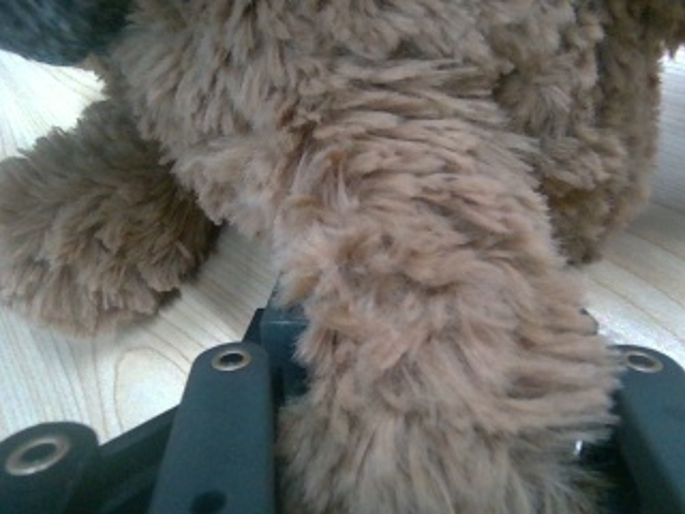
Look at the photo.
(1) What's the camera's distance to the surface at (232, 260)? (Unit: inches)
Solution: 6.6
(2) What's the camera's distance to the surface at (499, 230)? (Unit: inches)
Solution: 2.7
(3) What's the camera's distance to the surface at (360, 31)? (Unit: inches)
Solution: 3.0
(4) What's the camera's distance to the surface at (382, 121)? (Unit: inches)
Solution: 3.0
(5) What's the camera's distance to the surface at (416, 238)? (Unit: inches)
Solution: 2.7
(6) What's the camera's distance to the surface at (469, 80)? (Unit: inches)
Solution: 3.1
